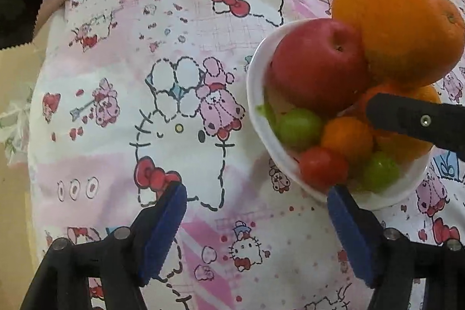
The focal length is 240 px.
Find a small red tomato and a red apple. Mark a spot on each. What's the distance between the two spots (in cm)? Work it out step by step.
Small red tomato: pixel (322, 166), depth ≈ 15.5 cm
Red apple: pixel (316, 63), depth ≈ 16.2 cm
Offset in the image plane ≈ 7.3 cm
Depth offset = 16.2 − 15.5 = 0.7 cm
Distance = √(offset in the image plane² + depth offset²) = √(7.3² + 0.7²) = 7.3 cm
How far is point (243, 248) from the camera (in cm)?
15.8
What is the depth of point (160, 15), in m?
0.228
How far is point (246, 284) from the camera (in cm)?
14.6
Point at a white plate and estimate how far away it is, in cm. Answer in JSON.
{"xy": [255, 94], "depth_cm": 18.8}
